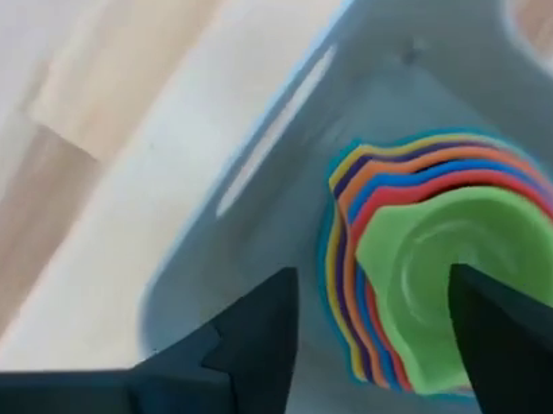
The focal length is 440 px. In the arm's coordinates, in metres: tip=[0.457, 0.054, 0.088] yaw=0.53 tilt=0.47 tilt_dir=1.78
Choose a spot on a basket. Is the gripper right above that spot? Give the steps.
Basket: at (221, 259)
Where the gripper would land: (356, 279)
Error right in the picture ≈ -0.045 m
Error up in the picture ≈ 0.006 m
Picture right, in the arm's axes = (cos(yaw), sin(yaw)) = (cos(0.53), sin(0.53)) = (0.863, 0.506)
Picture up, in the arm's axes = (-sin(yaw), cos(yaw)) = (-0.506, 0.863)
Move = error right × picture right + error up × picture up = -0.045 × (0.863, 0.506) + 0.006 × (-0.506, 0.863) = (-0.042, -0.018) m
Goal = tip + move = (0.457, 0.054) + (-0.042, -0.018) = (0.415, 0.036) m
Length of the move = √((-0.042)² + (-0.018)²) = 0.046 m
Lined up (within 0.02 m)? 0.046 ≥ 0.02, so no
